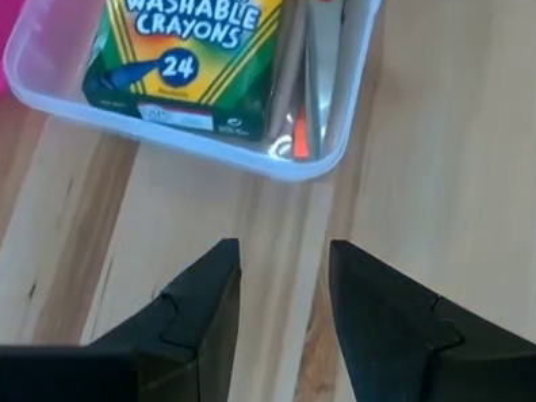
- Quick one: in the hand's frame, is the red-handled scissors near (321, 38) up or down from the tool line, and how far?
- 5.1cm up.
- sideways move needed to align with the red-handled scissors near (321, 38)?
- 1.8cm to the right.
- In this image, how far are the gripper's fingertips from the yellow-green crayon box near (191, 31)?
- 10.3cm.
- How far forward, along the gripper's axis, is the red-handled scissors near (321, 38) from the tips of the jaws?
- 9.3cm.
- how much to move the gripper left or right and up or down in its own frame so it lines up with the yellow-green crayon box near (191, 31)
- 3.4cm to the left, then 5.3cm up.
